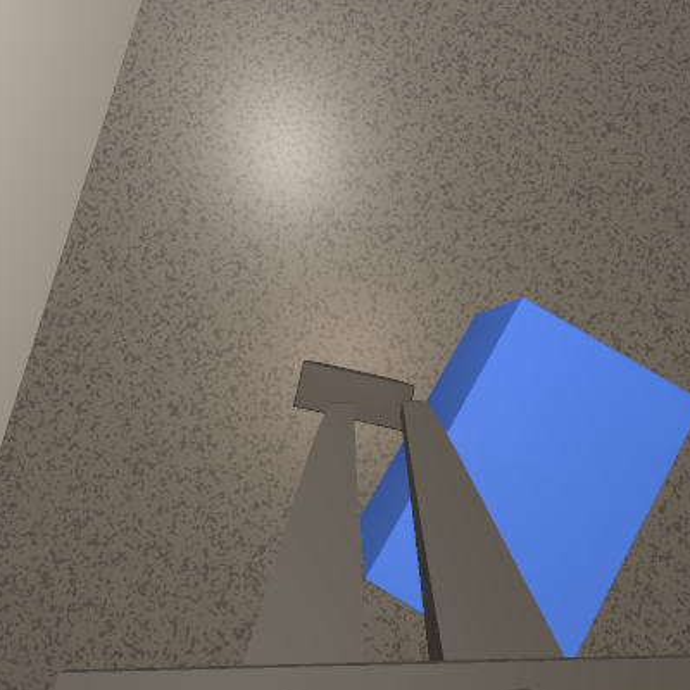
fingertip-to-box @ (352,387) distance = 0.12 metres.
the box @ (542,459) depth along approach from fingertips = 0.05 metres.
fingertip-to-box @ (542,459) lateral offset = Right: 0.10 metres.
pixel (268,73) offset from gripper (L/R) = Left: 0.07 metres.
